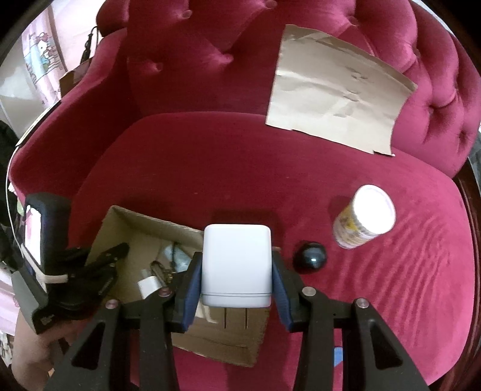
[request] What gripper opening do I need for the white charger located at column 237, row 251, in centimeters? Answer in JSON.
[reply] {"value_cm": 4}
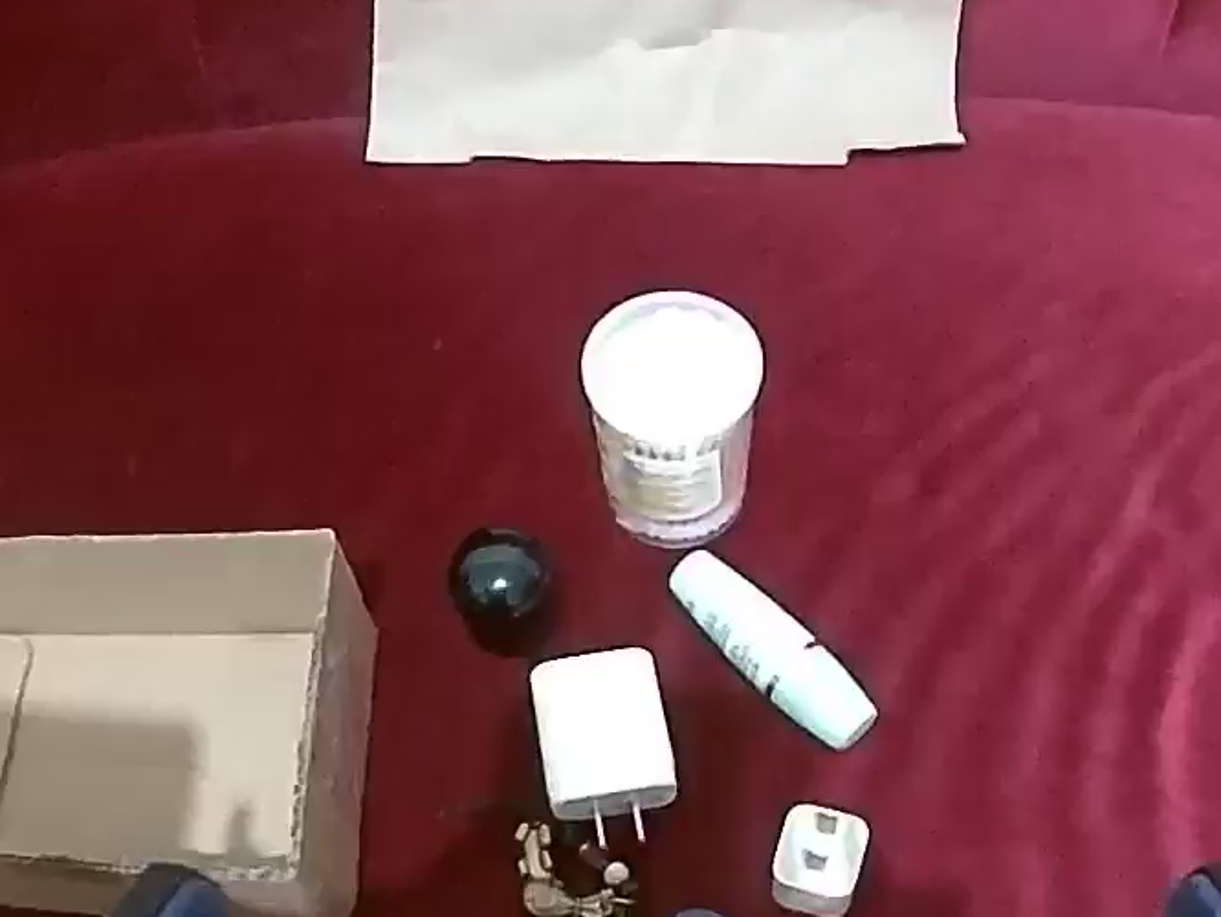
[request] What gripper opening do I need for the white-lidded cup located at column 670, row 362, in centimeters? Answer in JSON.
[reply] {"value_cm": 5}
